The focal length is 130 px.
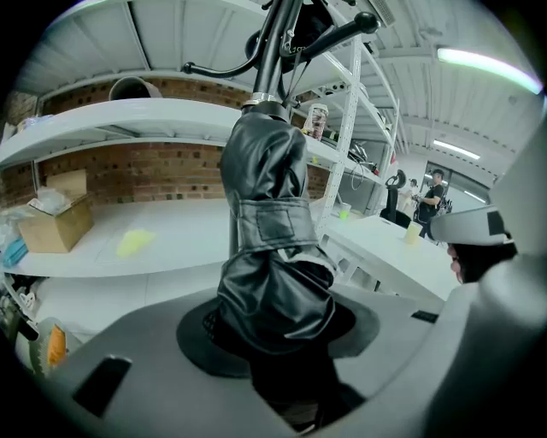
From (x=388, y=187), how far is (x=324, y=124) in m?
0.958

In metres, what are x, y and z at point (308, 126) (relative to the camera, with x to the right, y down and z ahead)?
(0.144, -0.403, 0.492)

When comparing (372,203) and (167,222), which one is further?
(372,203)

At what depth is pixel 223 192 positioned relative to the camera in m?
0.958

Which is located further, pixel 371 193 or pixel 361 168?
pixel 371 193

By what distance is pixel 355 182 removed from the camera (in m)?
1.445

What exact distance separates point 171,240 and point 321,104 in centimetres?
83.5

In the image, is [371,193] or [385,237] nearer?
[385,237]

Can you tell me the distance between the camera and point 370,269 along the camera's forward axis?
28.5 cm

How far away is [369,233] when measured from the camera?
398 millimetres

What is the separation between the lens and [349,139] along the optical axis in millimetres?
557

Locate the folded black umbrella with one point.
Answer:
(268, 257)

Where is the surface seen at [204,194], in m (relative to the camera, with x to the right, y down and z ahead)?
(-0.527, -0.171, 0.886)

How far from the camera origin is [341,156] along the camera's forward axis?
0.561m

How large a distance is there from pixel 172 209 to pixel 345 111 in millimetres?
1066

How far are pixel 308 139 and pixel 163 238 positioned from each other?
65.4 centimetres

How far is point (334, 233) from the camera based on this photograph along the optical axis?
14.01 inches

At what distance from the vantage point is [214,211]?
0.724 meters
